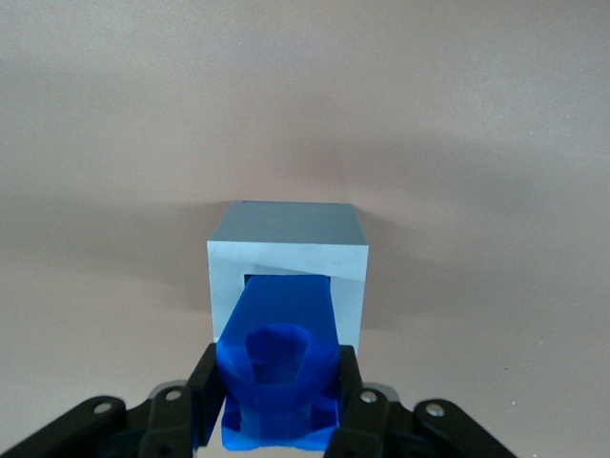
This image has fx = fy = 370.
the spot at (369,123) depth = 26 centimeters
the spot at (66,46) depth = 24 centimeters
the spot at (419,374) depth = 34 centimeters
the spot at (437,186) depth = 27 centimeters
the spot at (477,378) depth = 34 centimeters
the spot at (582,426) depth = 36 centimeters
